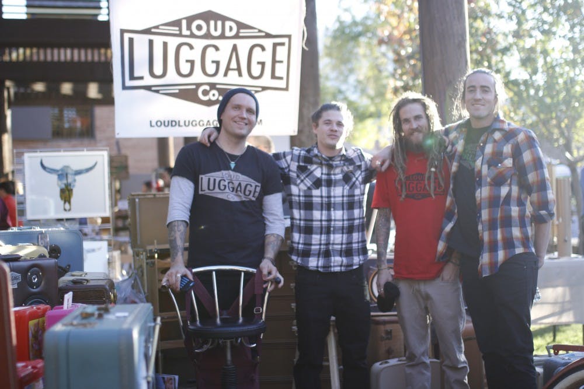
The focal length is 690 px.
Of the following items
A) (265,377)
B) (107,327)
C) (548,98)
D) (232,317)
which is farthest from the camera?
(548,98)

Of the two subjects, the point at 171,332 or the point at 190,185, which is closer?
the point at 190,185

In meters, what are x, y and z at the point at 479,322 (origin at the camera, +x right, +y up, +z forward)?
(1.12, -0.76, 4.13)

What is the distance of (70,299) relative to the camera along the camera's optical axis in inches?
145

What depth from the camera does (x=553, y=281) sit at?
6402mm

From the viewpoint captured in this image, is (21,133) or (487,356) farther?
(21,133)

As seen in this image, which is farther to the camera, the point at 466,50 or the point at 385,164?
the point at 466,50

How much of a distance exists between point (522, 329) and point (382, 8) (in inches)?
556

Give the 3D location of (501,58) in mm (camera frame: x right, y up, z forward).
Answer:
(4022, 2625, 13297)

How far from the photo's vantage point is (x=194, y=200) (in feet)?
13.6

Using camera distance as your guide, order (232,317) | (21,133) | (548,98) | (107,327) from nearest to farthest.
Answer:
(107,327), (232,317), (548,98), (21,133)

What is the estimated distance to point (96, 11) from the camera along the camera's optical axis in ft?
34.9

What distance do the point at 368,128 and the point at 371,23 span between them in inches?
329

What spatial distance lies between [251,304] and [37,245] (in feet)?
4.97

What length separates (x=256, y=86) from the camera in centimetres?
587

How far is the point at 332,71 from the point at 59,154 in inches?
1280

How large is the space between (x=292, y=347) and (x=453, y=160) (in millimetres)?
1896

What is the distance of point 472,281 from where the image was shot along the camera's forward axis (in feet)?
13.5

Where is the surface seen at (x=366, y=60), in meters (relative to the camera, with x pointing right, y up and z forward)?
(4.00, 7.22, 37.19)

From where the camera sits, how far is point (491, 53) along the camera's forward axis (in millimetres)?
13227

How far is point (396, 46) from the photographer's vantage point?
1670 centimetres

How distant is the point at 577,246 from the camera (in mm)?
11961

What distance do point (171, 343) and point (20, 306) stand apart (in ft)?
6.16
